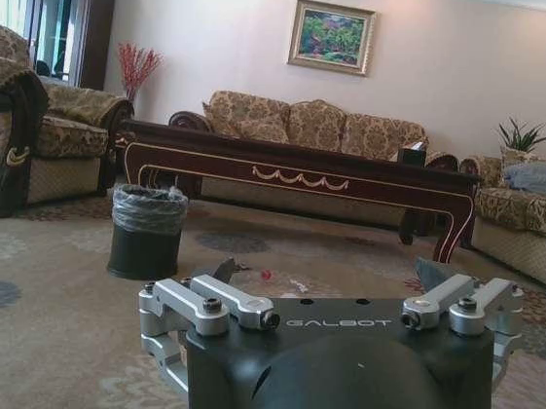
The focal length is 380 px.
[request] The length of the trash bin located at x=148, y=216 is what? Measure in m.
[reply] 0.326 m.
